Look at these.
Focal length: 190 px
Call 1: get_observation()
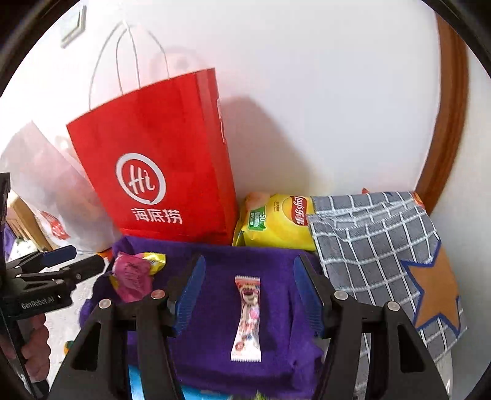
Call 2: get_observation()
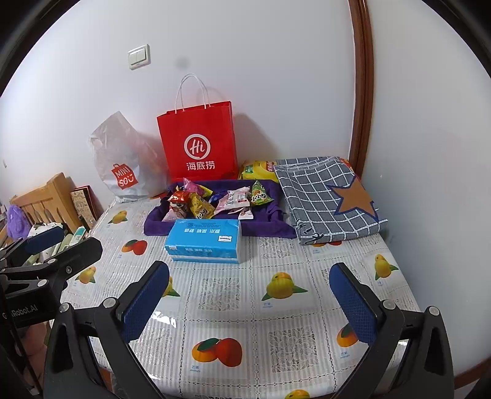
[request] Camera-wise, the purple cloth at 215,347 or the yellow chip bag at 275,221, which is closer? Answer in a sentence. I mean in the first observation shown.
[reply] The nearer one is the purple cloth.
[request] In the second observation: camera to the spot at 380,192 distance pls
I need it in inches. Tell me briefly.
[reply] Estimated at 21.7 inches.
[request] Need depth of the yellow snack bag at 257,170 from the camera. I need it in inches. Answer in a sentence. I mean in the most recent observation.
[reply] I'd say 24.6 inches.
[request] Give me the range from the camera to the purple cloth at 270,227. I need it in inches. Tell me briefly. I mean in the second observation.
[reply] Maybe 17.1 inches.
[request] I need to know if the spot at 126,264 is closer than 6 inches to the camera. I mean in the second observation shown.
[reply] nope
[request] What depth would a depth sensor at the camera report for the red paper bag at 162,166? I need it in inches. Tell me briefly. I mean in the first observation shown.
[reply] 8.1 inches or so.
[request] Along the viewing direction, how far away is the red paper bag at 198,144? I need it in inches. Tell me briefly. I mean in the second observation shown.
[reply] Estimated at 21.2 inches.
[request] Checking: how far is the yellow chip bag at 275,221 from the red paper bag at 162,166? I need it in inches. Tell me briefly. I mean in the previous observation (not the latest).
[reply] Estimated: 7.5 inches.
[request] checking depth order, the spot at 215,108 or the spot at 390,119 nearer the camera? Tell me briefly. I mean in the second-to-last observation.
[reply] Closer: the spot at 215,108
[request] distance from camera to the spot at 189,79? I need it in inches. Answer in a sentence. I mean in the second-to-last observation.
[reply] It's about 5.3 inches away.
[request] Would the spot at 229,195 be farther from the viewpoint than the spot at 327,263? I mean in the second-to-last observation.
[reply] yep
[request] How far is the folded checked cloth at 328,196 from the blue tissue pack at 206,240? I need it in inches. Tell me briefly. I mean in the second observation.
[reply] Roughly 14.6 inches in a straight line.
